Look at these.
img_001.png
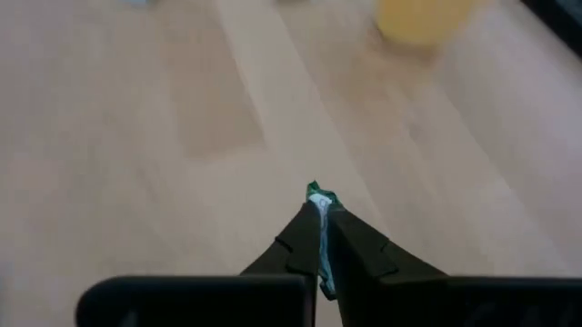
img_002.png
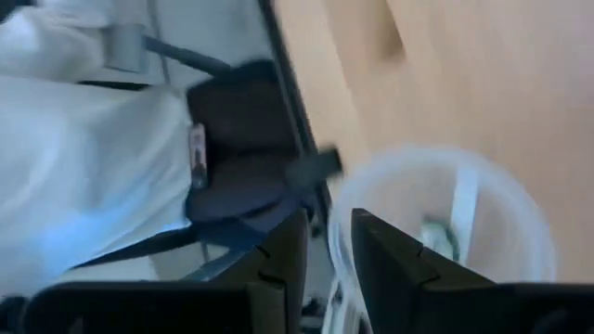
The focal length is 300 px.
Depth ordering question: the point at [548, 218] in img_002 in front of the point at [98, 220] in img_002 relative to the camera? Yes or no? Yes
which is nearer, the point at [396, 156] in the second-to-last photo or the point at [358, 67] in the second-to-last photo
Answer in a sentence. The point at [396, 156] in the second-to-last photo and the point at [358, 67] in the second-to-last photo differ in depth, and the closer of them is the point at [396, 156] in the second-to-last photo.
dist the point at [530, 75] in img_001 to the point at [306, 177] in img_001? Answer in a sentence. The vector from the point at [530, 75] in img_001 to the point at [306, 177] in img_001 has a length of 0.224 m.
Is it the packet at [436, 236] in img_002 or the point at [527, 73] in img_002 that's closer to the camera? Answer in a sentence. In the depth comparison of the packet at [436, 236] in img_002 and the point at [527, 73] in img_002, the closer one is the point at [527, 73] in img_002.
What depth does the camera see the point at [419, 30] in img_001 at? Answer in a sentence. From the lens, the point at [419, 30] in img_001 is about 0.211 m away.
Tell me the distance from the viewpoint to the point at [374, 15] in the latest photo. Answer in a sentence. The distance between the lens and the point at [374, 15] in the latest photo is 0.209 m.
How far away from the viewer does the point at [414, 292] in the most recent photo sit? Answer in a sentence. Along the camera's viewing axis, the point at [414, 292] in the most recent photo is 0.059 m out.
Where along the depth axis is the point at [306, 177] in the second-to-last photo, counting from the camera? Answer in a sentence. The distance from the camera to the point at [306, 177] in the second-to-last photo is 0.172 m.
